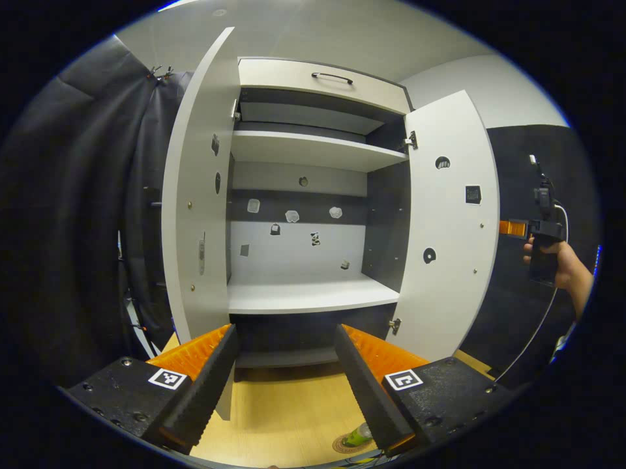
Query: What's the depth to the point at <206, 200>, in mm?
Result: 233
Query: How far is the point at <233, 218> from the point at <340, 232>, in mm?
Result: 373
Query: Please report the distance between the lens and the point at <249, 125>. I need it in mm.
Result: 614
